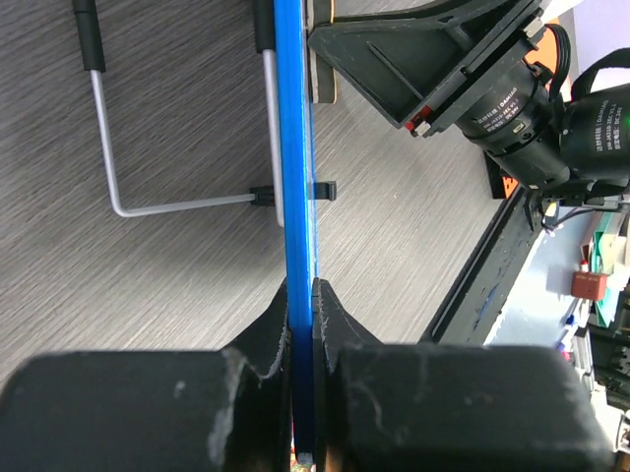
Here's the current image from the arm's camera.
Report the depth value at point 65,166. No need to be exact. around 21 cm
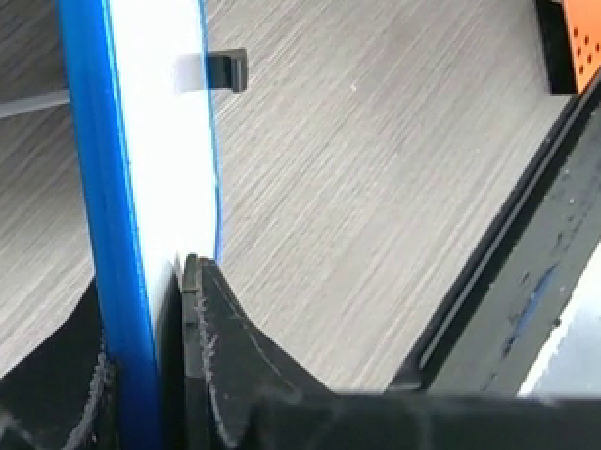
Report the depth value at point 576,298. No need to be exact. around 68 cm
